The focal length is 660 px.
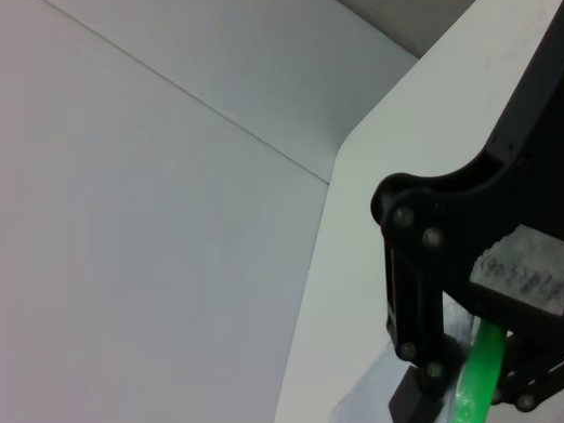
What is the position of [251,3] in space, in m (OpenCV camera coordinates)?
(-0.037, -0.257, 0.810)

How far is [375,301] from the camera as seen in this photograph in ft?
1.493

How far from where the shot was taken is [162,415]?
17.52 inches

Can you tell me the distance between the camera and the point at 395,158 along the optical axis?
0.578m

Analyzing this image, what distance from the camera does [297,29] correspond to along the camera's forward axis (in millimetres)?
849

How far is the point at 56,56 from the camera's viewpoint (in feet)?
1.786

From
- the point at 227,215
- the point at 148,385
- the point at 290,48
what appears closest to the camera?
the point at 148,385

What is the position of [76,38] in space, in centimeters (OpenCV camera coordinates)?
(-17.9, -15.1, 57.1)

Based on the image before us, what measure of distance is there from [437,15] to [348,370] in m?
0.698

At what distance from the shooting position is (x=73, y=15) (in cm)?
58.2

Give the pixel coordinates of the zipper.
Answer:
(475, 391)

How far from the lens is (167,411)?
1.474 ft

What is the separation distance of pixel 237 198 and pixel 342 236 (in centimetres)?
10.3

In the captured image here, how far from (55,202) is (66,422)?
152 millimetres

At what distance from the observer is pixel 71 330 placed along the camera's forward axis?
430mm

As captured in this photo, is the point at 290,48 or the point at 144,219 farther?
the point at 290,48

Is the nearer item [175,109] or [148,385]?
[148,385]

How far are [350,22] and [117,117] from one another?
508 mm
